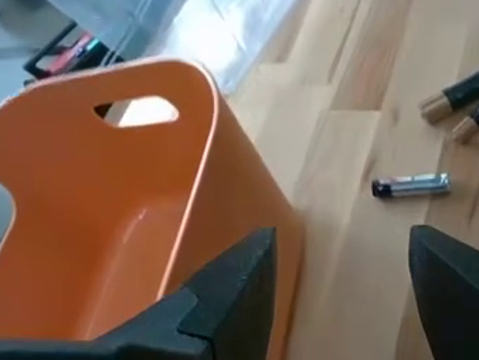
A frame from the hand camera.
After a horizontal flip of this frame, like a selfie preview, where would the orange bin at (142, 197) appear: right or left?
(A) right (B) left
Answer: (A) right
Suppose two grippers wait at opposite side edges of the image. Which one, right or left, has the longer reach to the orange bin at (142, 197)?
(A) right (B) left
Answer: (A) right
